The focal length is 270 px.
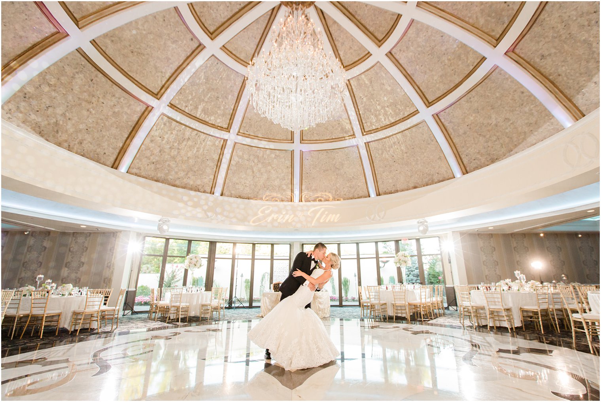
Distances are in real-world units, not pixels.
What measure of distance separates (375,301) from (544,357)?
191 inches

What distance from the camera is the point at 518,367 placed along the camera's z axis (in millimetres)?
3305

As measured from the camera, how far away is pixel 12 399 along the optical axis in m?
2.40

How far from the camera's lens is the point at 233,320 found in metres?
8.19

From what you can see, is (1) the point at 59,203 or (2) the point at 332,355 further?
(1) the point at 59,203

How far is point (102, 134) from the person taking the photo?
5965mm

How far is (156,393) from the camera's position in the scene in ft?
8.27

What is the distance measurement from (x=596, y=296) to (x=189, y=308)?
8974 mm

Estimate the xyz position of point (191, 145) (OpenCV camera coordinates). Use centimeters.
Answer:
(-292, -150, 731)

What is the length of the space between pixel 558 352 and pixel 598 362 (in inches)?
22.9

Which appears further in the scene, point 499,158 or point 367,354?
point 499,158

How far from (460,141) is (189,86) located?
21.6 feet

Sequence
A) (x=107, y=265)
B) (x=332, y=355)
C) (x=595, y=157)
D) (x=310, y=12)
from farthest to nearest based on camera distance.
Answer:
(x=107, y=265) → (x=310, y=12) → (x=595, y=157) → (x=332, y=355)

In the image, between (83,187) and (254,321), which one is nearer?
(83,187)

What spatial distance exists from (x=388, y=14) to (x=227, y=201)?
613cm

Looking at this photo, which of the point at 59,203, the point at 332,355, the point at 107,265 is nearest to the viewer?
the point at 332,355

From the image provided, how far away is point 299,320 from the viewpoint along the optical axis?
3375 mm

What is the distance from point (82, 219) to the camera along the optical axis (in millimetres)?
8656

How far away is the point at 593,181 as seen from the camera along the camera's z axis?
4742mm

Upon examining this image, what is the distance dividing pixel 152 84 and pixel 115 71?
0.70 meters

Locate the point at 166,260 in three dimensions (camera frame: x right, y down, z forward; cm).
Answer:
(-545, 242, 1110)

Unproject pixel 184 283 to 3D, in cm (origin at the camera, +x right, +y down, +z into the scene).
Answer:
(-479, 341, 1123)

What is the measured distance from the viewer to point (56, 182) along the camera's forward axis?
531 cm
